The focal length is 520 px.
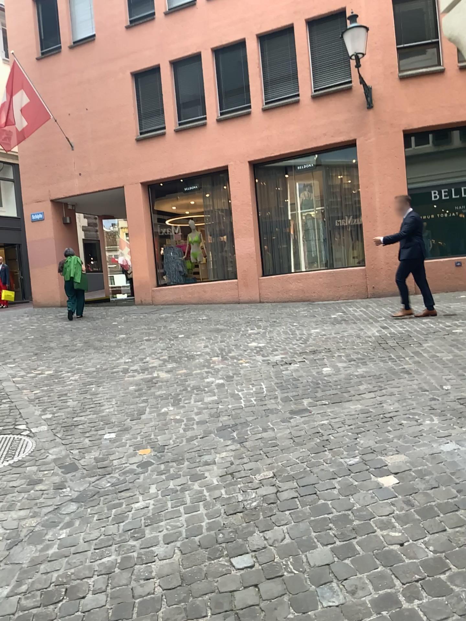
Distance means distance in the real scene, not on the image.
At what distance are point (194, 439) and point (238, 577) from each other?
1.61 m

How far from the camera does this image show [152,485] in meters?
2.98

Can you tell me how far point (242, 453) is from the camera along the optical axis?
3.25m

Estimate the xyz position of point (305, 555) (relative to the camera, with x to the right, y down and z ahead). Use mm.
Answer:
(303, 1034, 2123)

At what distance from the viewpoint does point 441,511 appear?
226cm

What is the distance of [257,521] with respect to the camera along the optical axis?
2.41 metres

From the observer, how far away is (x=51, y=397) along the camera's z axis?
16.4 ft

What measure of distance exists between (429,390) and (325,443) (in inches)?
50.5

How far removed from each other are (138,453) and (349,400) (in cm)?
167

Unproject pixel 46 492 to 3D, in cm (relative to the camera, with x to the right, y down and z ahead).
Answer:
(-111, 112, 308)

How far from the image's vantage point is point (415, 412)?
11.6 ft

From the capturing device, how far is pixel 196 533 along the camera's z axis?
2.40m

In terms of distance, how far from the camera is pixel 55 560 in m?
2.38

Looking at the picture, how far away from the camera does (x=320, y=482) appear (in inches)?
105

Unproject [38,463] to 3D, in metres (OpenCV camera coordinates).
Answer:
(-1.31, 1.09, 3.51)

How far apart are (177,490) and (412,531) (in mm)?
1274
